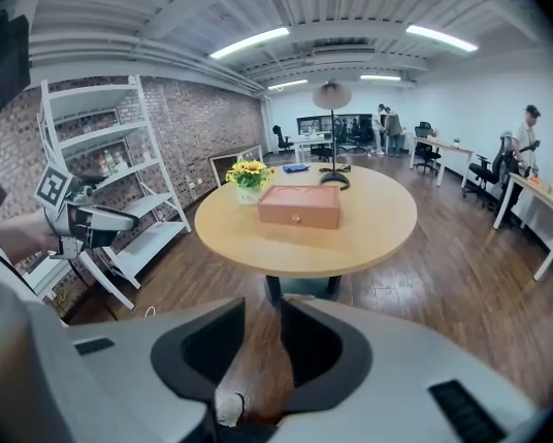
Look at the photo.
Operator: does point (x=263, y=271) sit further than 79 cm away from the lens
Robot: no
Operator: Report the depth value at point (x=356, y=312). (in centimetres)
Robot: Approximately 7.4 cm.
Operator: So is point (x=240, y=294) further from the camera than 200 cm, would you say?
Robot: no
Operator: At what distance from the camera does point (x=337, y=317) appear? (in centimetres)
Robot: Around 7.1 cm.
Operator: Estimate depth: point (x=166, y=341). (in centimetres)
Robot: Approximately 4.3 cm.
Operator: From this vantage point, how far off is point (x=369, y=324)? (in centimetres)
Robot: Roughly 6.1 cm.
